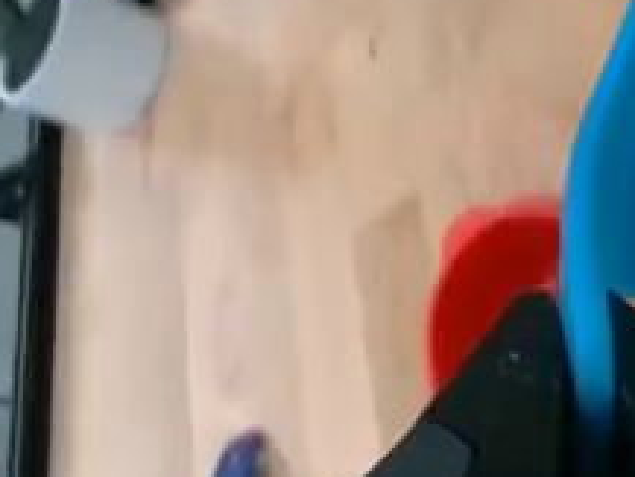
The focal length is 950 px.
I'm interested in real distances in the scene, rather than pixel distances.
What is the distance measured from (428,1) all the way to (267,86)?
0.135 m

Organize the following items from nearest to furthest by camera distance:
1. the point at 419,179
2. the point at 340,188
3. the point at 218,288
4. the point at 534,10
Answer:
the point at 534,10
the point at 419,179
the point at 340,188
the point at 218,288

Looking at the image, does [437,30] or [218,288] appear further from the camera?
[218,288]

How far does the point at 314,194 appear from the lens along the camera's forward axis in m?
0.502

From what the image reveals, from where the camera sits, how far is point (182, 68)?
0.655 metres

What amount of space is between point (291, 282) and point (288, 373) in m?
0.047

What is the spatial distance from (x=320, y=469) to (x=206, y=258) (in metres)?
0.168

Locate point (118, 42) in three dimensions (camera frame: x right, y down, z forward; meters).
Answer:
(-0.130, -0.131, 0.658)

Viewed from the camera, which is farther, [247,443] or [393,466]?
[247,443]

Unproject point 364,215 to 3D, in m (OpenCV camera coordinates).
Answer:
(0.024, -0.012, 0.465)

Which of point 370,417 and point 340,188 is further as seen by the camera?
point 340,188

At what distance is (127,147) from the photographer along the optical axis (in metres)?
0.689

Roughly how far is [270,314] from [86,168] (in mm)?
279

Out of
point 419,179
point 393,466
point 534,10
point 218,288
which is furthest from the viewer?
point 218,288

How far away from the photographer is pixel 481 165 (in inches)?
16.06

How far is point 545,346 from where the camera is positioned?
0.084 m

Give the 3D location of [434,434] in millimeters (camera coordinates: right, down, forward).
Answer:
(9, 14, 69)

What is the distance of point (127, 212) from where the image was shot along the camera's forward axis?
66.4 cm

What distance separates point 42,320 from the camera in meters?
0.704

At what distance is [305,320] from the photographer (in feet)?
1.587

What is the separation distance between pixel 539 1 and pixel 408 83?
8.4 centimetres

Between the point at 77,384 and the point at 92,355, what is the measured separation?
0.072ft

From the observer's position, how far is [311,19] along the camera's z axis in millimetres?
544
